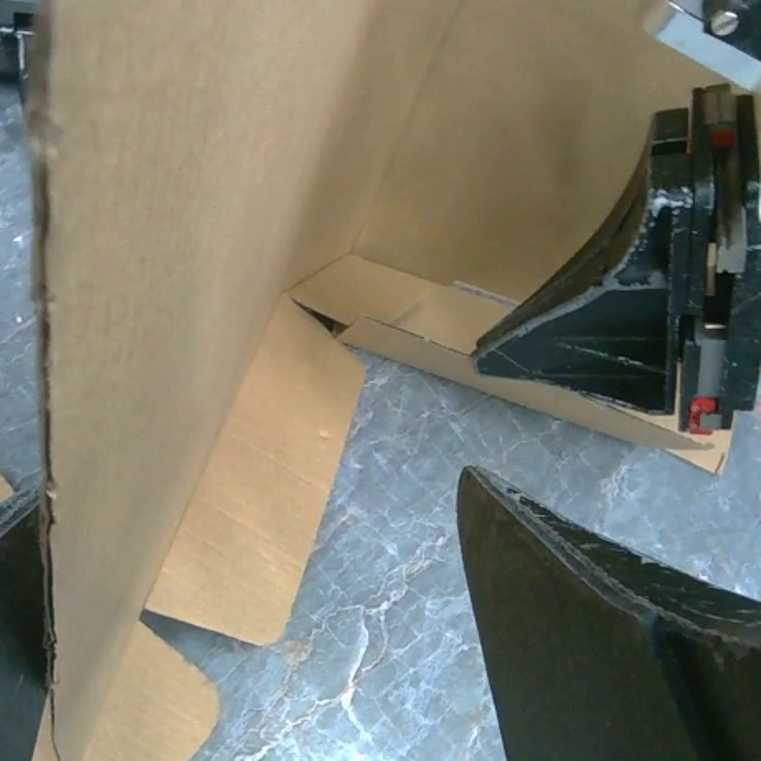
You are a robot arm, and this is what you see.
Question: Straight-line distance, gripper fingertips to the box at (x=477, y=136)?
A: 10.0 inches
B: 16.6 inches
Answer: A

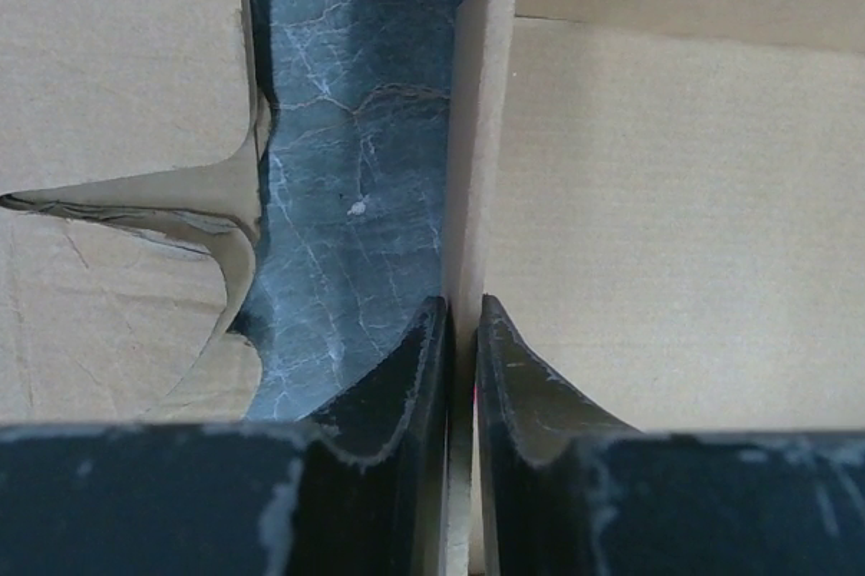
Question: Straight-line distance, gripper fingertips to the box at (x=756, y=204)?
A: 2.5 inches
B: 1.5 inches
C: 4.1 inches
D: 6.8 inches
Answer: C

